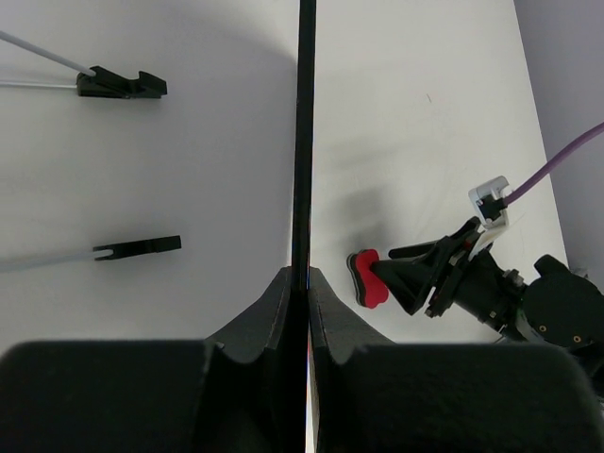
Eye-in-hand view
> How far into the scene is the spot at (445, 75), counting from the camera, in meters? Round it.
0.58 m
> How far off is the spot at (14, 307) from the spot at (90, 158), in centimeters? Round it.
14 cm
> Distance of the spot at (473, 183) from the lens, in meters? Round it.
0.60 m
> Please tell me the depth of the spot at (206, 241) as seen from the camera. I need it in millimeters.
380 mm
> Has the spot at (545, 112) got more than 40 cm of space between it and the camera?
yes
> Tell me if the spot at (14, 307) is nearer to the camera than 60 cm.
yes
